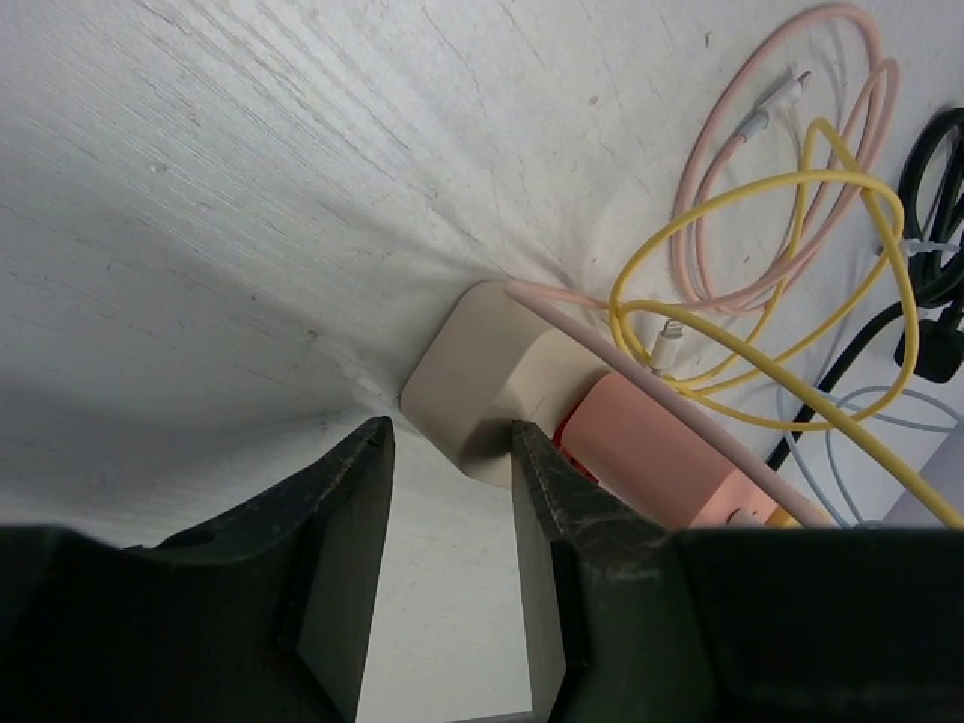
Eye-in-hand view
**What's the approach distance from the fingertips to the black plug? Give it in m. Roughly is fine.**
0.18

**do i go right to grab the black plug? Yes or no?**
yes

